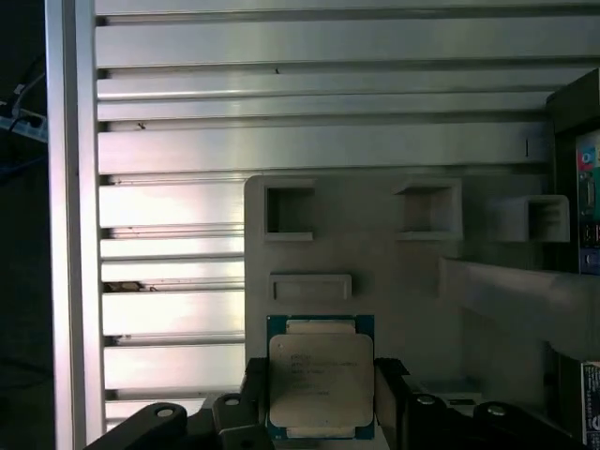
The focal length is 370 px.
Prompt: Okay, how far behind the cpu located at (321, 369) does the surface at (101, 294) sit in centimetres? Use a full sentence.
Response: Seen from the camera, the surface at (101, 294) lies further off than the cpu located at (321, 369) by about 12.2 cm.

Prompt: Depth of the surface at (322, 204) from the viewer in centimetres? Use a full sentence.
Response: The scene depth at the surface at (322, 204) is 26.8 cm.

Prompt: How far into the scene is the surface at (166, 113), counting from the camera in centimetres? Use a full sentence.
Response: The distance from the camera to the surface at (166, 113) is 27.5 cm.

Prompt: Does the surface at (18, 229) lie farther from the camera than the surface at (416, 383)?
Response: Yes

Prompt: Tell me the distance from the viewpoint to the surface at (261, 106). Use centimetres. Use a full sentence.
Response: The image puts the surface at (261, 106) at a depth of 27.5 cm.

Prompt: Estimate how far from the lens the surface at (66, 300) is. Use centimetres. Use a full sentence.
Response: Along the camera's viewing axis, the surface at (66, 300) is 27.0 cm out.

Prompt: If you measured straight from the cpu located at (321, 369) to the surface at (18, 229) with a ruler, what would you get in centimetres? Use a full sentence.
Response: The distance from the cpu located at (321, 369) to the surface at (18, 229) is 124.4 cm.

